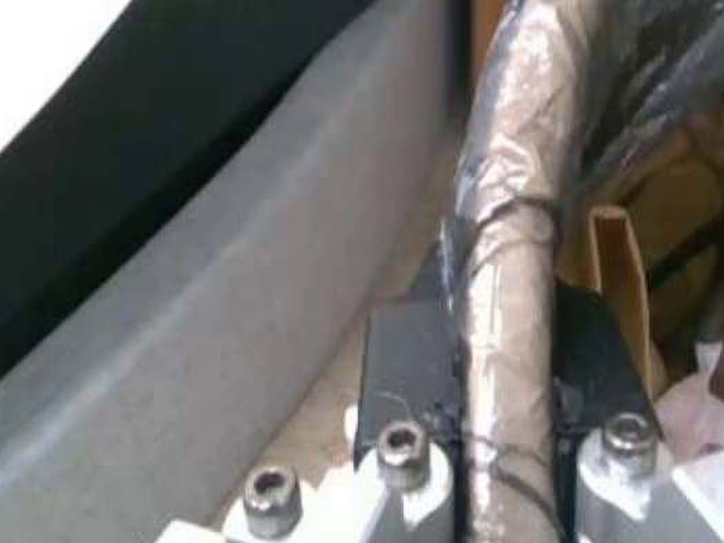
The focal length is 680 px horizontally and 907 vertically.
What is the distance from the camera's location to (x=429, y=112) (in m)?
0.667

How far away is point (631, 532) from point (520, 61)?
58 mm

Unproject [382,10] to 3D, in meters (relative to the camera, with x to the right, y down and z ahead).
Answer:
(0.018, -0.166, 0.572)

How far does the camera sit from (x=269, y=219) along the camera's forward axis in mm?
478

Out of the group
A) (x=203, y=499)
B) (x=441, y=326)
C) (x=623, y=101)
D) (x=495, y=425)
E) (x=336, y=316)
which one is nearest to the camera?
(x=495, y=425)

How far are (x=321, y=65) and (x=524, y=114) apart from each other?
0.438 metres

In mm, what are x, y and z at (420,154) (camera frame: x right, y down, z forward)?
(60, -88, 676)

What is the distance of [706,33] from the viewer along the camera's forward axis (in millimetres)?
152

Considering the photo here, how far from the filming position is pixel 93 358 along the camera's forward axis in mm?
407

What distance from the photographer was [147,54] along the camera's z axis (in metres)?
0.402

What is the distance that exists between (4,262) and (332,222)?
244 millimetres

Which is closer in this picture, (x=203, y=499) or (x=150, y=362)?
(x=150, y=362)

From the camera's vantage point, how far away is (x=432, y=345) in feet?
0.382

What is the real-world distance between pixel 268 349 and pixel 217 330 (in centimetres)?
6.3

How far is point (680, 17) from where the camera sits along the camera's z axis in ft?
0.485

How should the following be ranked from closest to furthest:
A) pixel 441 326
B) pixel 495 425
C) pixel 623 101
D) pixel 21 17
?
pixel 495 425 < pixel 441 326 < pixel 623 101 < pixel 21 17

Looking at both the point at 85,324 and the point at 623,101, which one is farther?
the point at 85,324

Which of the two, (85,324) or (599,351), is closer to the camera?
(599,351)

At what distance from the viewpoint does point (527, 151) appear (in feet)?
0.357

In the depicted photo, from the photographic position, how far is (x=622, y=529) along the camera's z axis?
9.2 centimetres

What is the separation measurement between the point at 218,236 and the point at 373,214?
0.631ft

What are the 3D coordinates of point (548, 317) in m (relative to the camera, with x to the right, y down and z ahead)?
(0.030, 0.005, 0.105)

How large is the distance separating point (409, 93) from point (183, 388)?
0.970 ft
